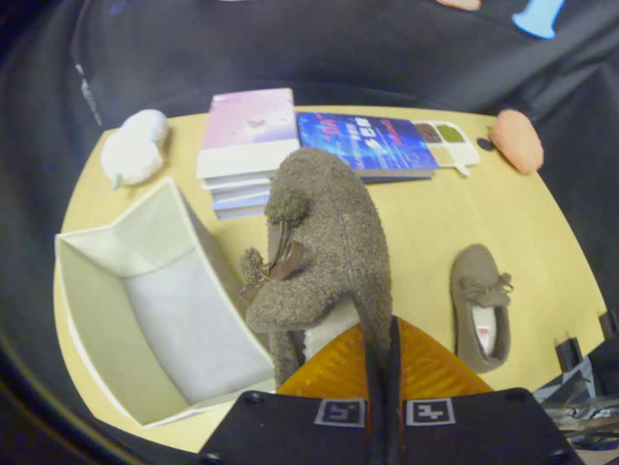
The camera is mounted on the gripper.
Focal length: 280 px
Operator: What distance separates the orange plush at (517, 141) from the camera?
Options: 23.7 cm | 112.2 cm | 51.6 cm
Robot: 51.6 cm
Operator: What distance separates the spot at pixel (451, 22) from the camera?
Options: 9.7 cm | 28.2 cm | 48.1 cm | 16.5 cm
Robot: 48.1 cm
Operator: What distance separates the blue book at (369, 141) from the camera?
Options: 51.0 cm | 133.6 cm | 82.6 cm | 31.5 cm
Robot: 51.0 cm
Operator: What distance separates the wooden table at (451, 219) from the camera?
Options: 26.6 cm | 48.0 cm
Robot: 48.0 cm
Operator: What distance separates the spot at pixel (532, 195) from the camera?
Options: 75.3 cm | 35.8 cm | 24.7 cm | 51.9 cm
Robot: 51.9 cm
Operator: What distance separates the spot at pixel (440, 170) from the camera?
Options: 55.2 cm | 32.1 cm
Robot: 55.2 cm
